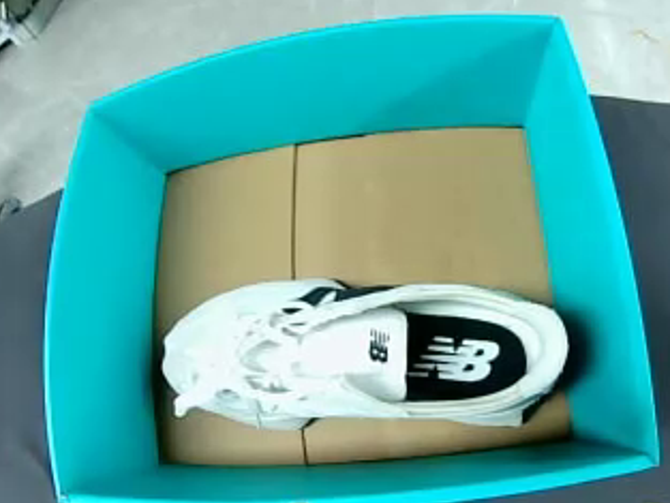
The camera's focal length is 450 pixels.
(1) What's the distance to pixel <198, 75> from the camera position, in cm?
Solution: About 32.1 cm.
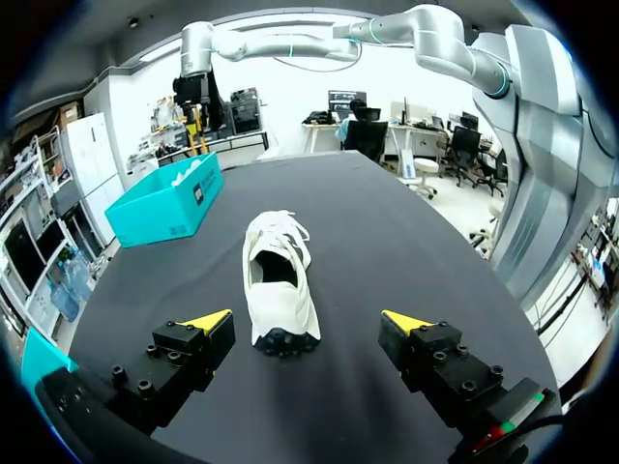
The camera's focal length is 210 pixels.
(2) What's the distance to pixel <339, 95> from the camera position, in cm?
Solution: About 250.7 cm.
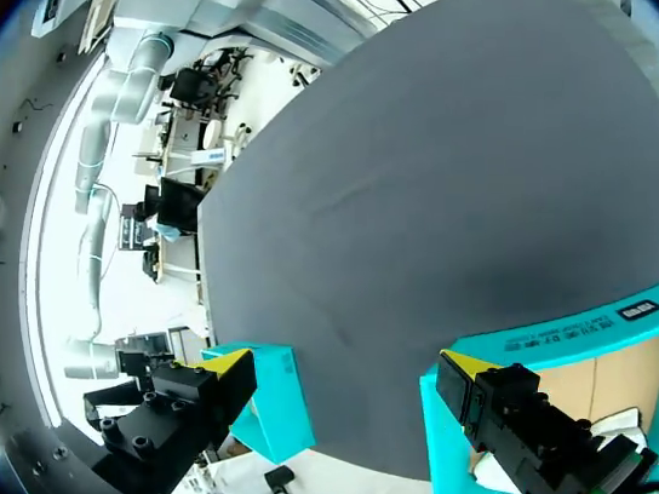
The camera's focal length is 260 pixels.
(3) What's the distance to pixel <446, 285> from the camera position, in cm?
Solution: About 34.7 cm.
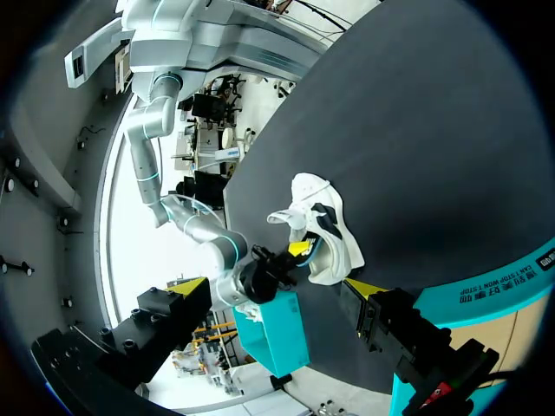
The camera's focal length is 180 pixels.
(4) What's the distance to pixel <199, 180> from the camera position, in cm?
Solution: About 219.9 cm.
